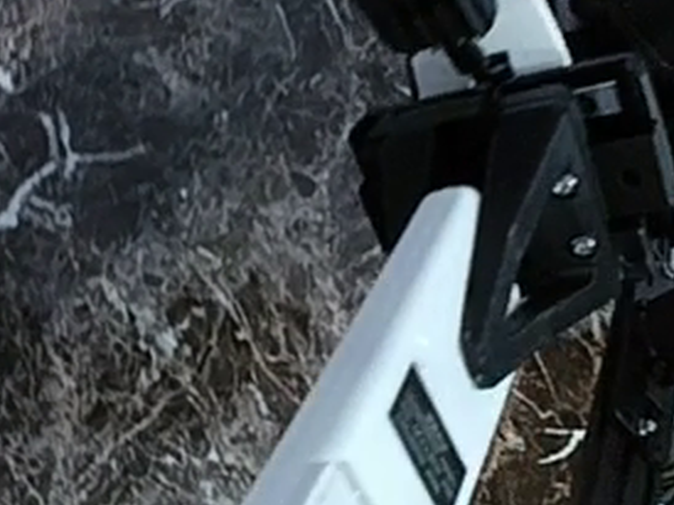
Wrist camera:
| the small dark label @ column 424, row 444 depth estimate | 0.179 m. |
| sensor-to-point column 653, row 50 distance | 0.290 m. |
| point column 549, row 378 depth value | 0.519 m. |
| point column 190, row 104 depth estimate | 0.421 m. |
| closer to camera (point column 40, row 84 vs point column 473, row 97) | Point column 473, row 97. |
| point column 289, row 370 compared to point column 598, row 267, nearer | Point column 598, row 267. |
| the small dark label @ column 424, row 444–point column 289, row 370 distance | 0.216 m. |
